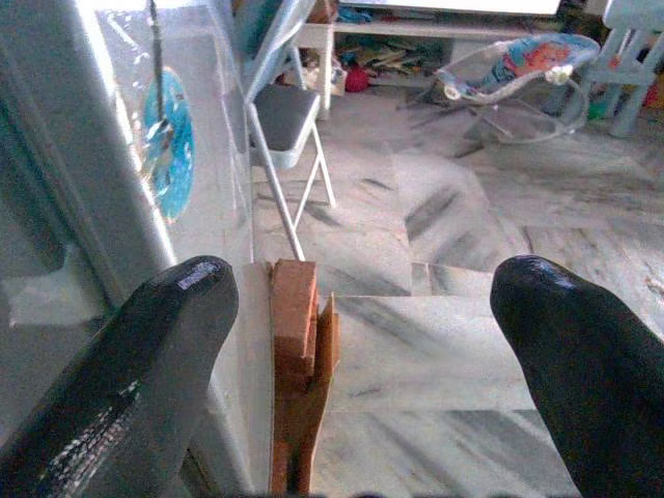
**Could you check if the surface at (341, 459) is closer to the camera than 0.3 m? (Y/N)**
N.

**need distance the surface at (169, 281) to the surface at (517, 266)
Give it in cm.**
8 cm.

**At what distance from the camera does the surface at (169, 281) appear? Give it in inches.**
3 in.

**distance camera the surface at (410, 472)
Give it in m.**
0.79 m.

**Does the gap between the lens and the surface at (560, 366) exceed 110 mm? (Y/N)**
N.

